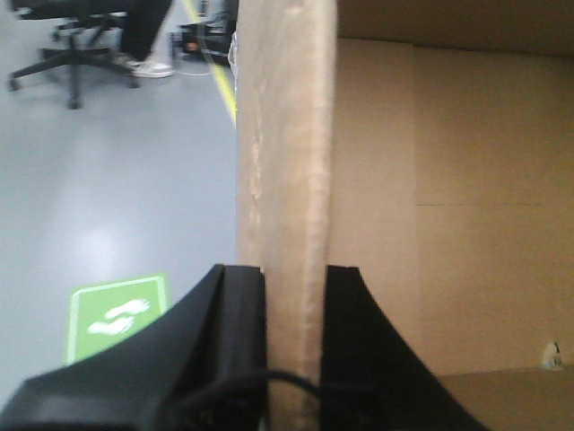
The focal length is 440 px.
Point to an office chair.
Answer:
(73, 36)

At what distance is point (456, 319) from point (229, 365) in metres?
0.31

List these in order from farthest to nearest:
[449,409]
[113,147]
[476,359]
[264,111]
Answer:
[113,147]
[476,359]
[264,111]
[449,409]

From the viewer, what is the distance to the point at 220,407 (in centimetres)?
7.4

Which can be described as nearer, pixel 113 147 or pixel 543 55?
pixel 543 55

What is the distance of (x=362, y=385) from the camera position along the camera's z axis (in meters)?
0.07

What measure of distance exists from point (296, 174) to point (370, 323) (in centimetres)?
3.3

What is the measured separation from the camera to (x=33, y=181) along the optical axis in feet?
5.15

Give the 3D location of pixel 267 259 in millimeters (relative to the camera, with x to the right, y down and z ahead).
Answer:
(-2, 16, 108)

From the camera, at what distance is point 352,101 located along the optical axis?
13.76 inches

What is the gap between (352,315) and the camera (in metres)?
0.09

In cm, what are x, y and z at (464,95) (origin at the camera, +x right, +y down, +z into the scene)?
(15.5, -8.2, 36.7)

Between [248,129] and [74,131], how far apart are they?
2065 mm

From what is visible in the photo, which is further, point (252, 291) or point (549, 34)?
point (549, 34)

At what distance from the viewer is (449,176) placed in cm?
33.9

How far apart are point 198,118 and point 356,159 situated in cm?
203.2

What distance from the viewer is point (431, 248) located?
0.34 meters

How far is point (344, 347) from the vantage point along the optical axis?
0.261 feet
